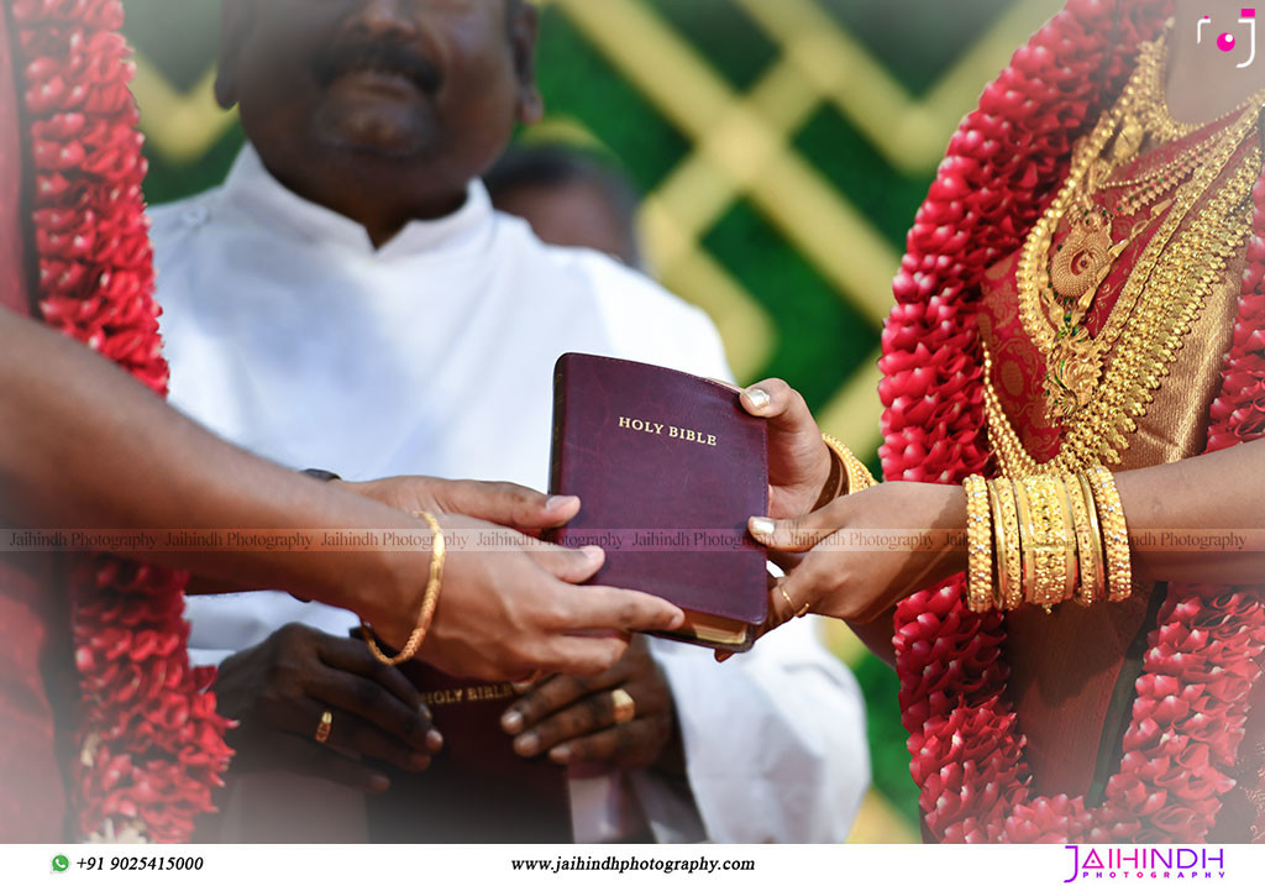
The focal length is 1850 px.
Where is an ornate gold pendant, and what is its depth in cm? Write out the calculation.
Location: (1084, 257)
Opposite edges: (1066, 303), (1102, 209)
Apparent span = sqrt((1102 - 1066)^2 + (303 - 209)^2) = 101 px
Physical span ≈ 5.6 cm
Distance = focal length * physical span / apparent span = 1850 * 5.6 / 101 = 102.6 cm
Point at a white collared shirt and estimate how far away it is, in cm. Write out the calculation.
Location: (476, 415)
Opposite edges: (208, 193), (855, 811)
Apparent span = sqrt((855 - 208)^2 + (811 - 193)^2) = 895 px
Physical span ≈ 58.3 cm
Distance = focal length * physical span / apparent span = 1850 * 58.3 / 895 = 120.5 cm
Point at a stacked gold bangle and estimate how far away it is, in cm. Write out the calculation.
Location: (1045, 540)
Opposite edges: (966, 544), (1127, 538)
Apparent span = sqrt((1127 - 966)^2 + (544 - 538)^2) = 161 px
Physical span ≈ 8.2 cm
Distance = focal length * physical span / apparent span = 1850 * 8.2 / 161 = 94.2 cm
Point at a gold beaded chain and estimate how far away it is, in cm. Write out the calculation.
Location: (1139, 340)
Opposite edges: (1022, 476), (1260, 155)
Apparent span = sqrt((1260 - 1022)^2 + (476 - 155)^2) = 400 px
Physical span ≈ 21.3 cm
Distance = focal length * physical span / apparent span = 1850 * 21.3 / 400 = 98.5 cm
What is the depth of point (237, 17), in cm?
122.2
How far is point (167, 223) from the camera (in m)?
1.22
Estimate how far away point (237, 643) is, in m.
1.14
